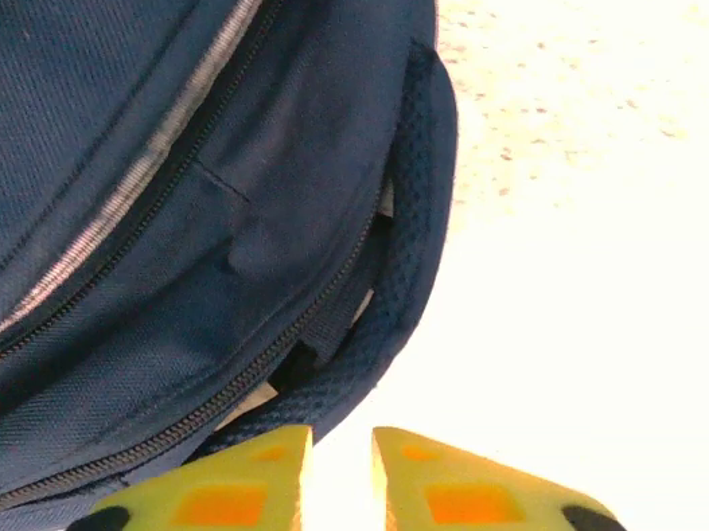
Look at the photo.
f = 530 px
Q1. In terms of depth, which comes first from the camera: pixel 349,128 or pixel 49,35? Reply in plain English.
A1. In this photo, of pixel 349,128 and pixel 49,35, the one closer to the camera is pixel 49,35.

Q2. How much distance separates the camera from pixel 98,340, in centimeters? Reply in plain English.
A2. Pixel 98,340 appears at a camera distance of 11.4 cm.

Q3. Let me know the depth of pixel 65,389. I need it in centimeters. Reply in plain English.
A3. From the lens, pixel 65,389 is about 11.1 cm away.

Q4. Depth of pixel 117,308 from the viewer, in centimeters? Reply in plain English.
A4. Measured from the camera, pixel 117,308 is 11.3 cm away.

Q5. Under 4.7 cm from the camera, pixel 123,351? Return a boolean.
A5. False

